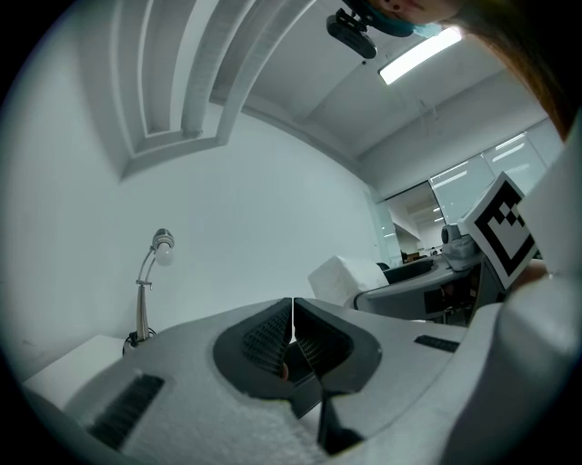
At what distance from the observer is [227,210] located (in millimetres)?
697

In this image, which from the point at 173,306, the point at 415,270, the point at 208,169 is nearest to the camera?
the point at 415,270

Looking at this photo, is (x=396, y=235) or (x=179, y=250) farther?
(x=396, y=235)

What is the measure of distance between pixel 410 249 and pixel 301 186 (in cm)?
726.0

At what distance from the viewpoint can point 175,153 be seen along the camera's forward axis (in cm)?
59.8

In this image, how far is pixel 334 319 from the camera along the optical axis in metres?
0.067

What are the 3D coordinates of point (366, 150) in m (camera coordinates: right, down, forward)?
(1.696, -1.843, 2.607)

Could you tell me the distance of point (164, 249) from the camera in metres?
0.259

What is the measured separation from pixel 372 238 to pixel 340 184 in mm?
798

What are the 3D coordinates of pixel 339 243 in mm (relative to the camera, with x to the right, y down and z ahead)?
(426, 109, 1158)

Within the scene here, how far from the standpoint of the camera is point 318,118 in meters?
1.975

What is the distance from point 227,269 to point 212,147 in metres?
0.777

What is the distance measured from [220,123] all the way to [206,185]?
424 millimetres

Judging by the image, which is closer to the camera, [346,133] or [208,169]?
[208,169]

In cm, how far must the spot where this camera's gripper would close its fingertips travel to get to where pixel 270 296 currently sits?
65.5

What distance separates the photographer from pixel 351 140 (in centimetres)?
241.9

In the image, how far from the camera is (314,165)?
133.2 cm

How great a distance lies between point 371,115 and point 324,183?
2082 millimetres

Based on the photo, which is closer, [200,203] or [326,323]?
[326,323]

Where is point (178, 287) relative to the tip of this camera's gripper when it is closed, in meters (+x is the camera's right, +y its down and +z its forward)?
(-0.487, 0.186, 0.354)

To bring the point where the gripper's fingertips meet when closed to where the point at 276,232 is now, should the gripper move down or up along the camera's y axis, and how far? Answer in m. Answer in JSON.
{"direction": "up", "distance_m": 0.050}

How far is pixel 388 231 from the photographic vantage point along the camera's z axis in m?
2.014

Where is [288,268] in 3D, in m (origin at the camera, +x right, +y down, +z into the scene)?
(-0.014, 0.221, 0.800)

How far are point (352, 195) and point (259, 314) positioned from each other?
5.963ft

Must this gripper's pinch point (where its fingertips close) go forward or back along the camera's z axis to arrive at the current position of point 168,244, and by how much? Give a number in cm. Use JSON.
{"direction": "forward", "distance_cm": 17.2}

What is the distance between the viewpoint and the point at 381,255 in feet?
5.464

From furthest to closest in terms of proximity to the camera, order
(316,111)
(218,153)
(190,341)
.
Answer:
(316,111)
(218,153)
(190,341)
